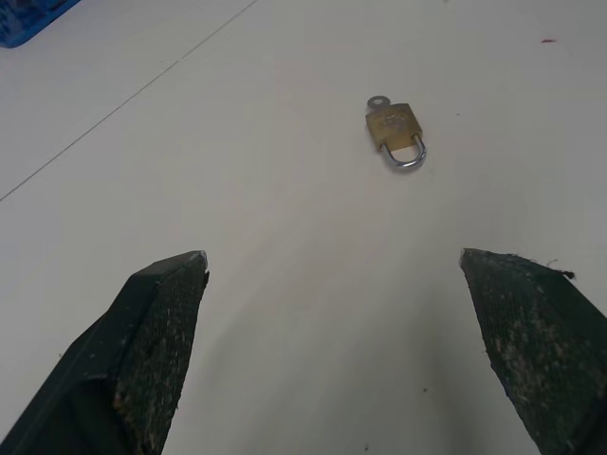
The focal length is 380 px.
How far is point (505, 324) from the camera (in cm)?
8.1
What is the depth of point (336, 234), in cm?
17.2
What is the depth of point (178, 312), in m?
0.081
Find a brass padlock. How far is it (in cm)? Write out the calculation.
Position in the image: (395, 130)
Endpoints: (374, 141), (417, 121)
Size in the image = sqrt((417 - 374)^2 + (141 - 121)^2) = 47 px
True size: about 2.3 cm
Distance = focal length * true size / size in the image = 380 * 2.3 / 47 = 18.6 cm
